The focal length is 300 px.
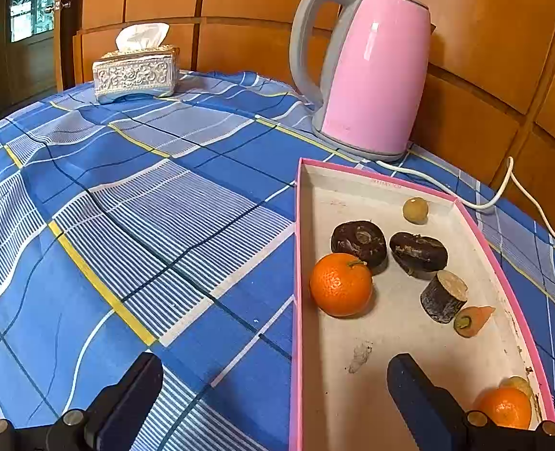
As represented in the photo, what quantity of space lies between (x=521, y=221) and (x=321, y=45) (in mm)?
498

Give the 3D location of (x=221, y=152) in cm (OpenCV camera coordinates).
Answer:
(-6.7, -9.0, 34.7)

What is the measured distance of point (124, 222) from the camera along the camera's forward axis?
0.226 metres

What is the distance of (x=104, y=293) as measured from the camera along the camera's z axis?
16.8 centimetres

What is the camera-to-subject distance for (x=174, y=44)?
0.697 meters

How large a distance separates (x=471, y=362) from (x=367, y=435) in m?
0.104

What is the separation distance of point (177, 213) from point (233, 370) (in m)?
0.147

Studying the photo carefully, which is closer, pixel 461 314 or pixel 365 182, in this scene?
pixel 461 314

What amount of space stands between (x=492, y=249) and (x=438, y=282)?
181mm

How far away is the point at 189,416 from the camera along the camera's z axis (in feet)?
0.400

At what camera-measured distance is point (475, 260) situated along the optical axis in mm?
243

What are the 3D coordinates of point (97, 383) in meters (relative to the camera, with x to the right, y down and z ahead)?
(-0.110, 0.091, 0.135)

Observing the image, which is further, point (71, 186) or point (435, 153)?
point (435, 153)

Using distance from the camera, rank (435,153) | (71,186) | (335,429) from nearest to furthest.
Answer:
(335,429) → (71,186) → (435,153)

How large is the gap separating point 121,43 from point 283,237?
1.826 ft

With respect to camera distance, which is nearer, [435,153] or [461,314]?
[461,314]

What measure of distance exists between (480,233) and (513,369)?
138 millimetres

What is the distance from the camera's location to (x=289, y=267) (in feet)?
0.696

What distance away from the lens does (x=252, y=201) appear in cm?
27.3

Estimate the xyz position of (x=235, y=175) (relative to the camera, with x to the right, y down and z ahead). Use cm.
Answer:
(-4.3, -5.3, 30.7)

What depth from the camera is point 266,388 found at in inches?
5.49

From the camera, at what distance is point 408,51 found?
0.978 ft

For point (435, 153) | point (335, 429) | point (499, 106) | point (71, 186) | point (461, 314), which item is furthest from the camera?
point (435, 153)
